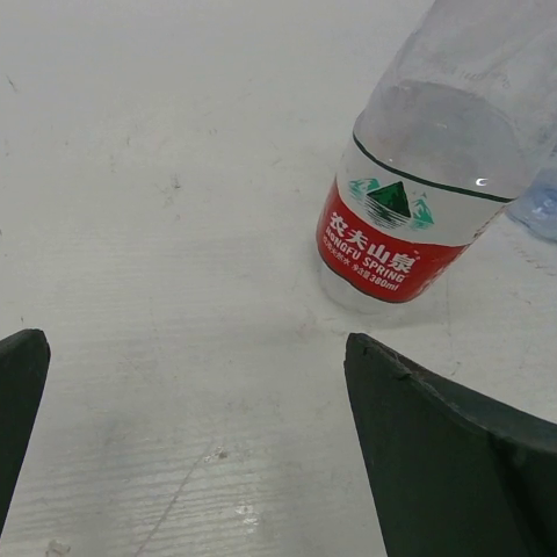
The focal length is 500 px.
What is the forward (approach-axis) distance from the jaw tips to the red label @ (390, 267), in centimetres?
5.4 centimetres forward.
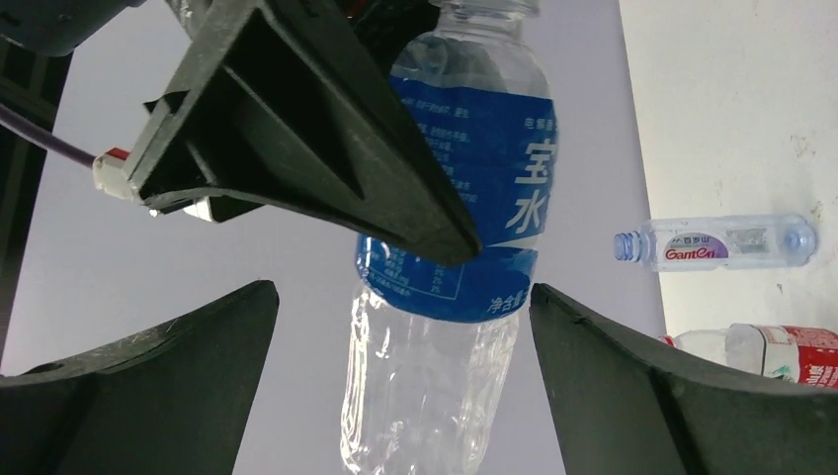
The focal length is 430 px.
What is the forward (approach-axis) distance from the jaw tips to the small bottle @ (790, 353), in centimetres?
7.9 centimetres forward.
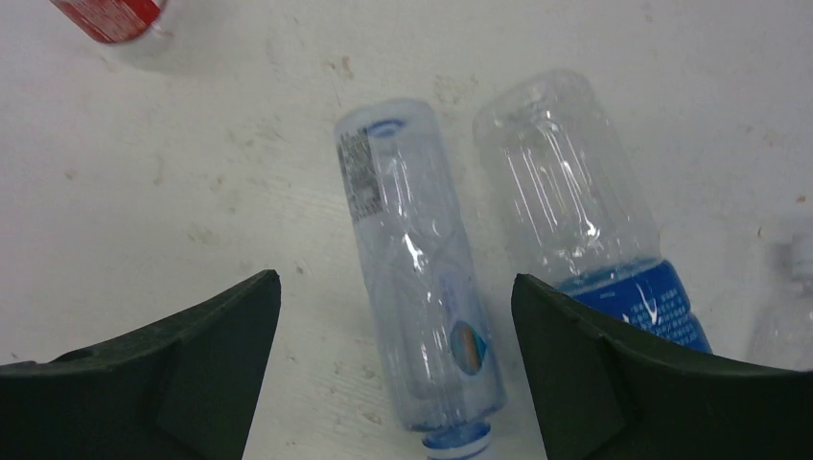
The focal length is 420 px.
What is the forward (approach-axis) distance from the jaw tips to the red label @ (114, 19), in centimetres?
15.9 centimetres forward.
